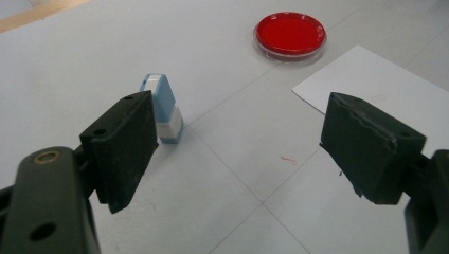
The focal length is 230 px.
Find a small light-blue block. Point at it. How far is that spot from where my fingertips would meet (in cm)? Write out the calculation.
Where the fingertips would meet: pixel (234, 117), depth: about 10.8 cm
Small light-blue block: pixel (155, 83), depth: about 15.4 cm
Forward = object depth - fingertip depth = 15.4 - 10.8 = 4.6 cm
Right of the fingertips: about -5.1 cm
Down from the fingertips: about -2.5 cm
Total distance = sqrt(forward^2 + right^2 + down^2) = sqrt(4.6^2 + (-5.1)^2 + (-2.5)^2) = 7.3 cm
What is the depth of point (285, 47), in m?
0.243
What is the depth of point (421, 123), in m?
0.196
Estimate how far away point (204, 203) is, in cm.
16.7
